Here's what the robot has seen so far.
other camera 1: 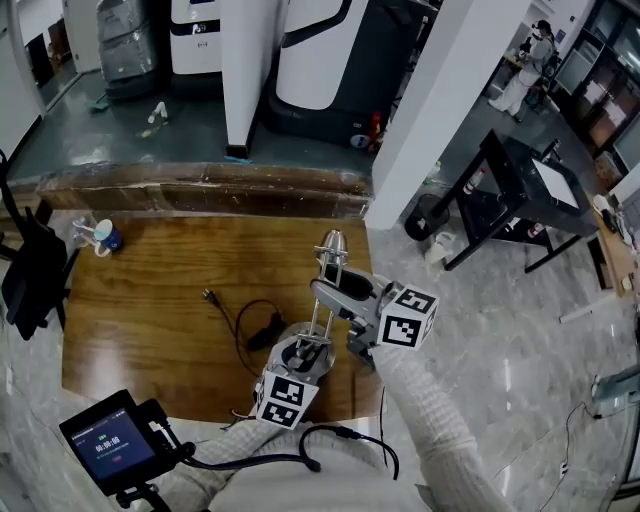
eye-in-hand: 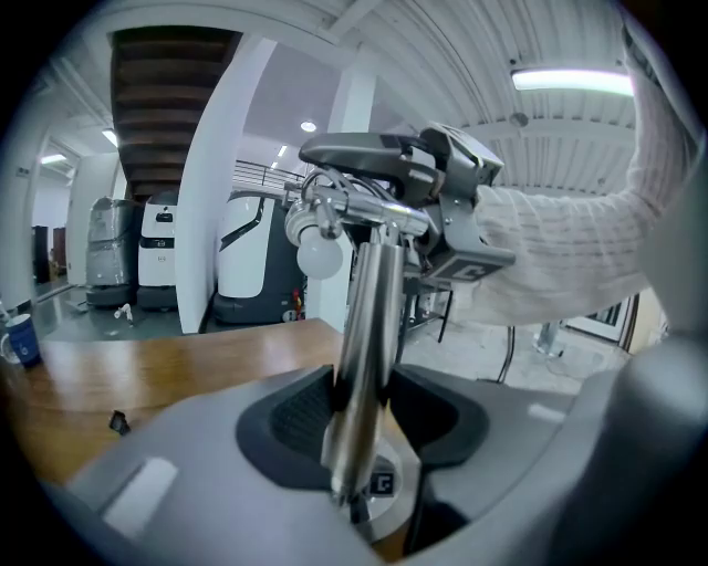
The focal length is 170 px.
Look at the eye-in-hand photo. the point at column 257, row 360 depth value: 0.270 metres
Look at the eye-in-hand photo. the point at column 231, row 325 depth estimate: 1.057 metres
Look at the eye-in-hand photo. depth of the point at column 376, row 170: 0.101 metres
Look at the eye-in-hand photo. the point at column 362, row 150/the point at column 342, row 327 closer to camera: the point at column 362, row 150
